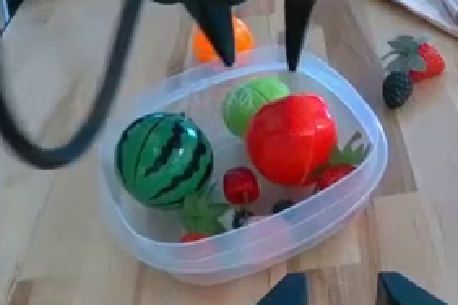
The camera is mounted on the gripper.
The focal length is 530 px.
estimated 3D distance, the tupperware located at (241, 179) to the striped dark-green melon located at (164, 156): 4.8 centimetres
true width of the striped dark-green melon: 5.5 centimetres
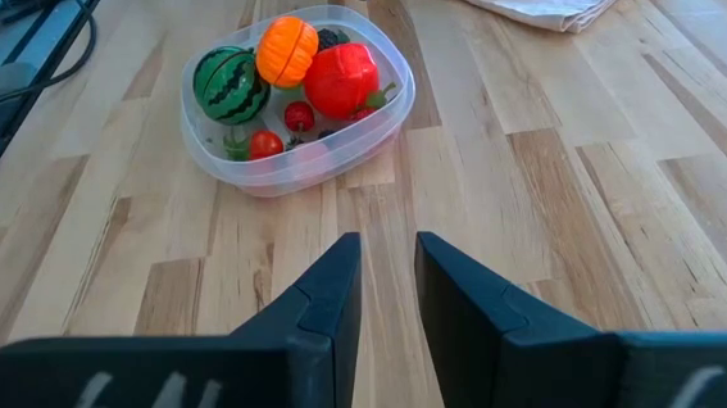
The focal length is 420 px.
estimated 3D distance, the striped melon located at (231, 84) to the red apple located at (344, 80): 8.2 centimetres
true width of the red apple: 5.6 centimetres
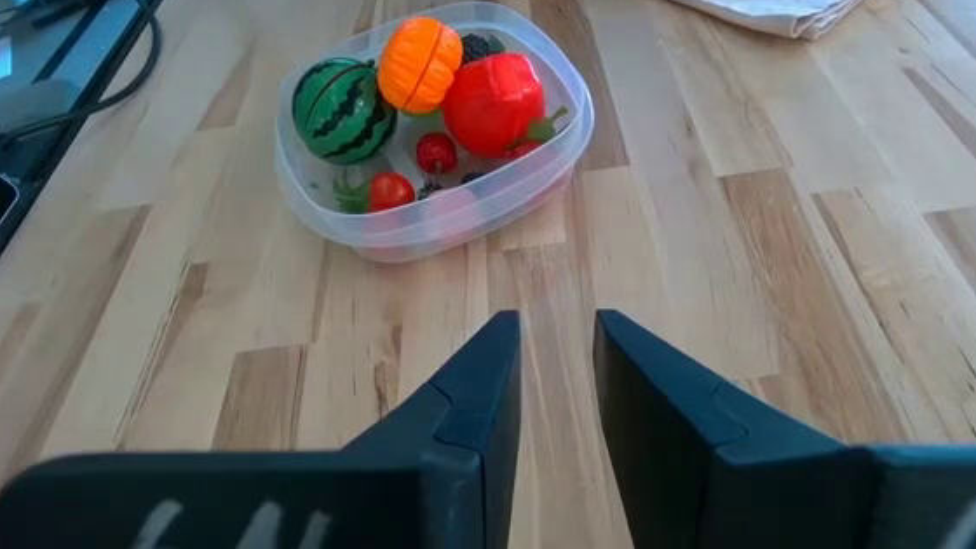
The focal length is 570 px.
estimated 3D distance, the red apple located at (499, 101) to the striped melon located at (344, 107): 8.3 centimetres
